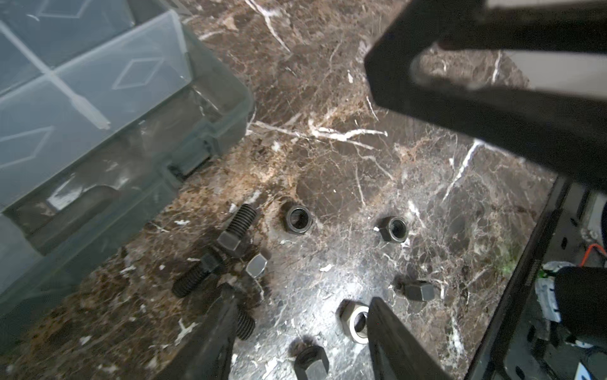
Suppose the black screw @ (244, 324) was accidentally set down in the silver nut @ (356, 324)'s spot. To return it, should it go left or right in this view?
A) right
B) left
B
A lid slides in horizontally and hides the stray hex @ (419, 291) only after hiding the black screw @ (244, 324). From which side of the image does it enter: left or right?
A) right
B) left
B
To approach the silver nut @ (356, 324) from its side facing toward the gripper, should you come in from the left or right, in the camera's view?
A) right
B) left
B
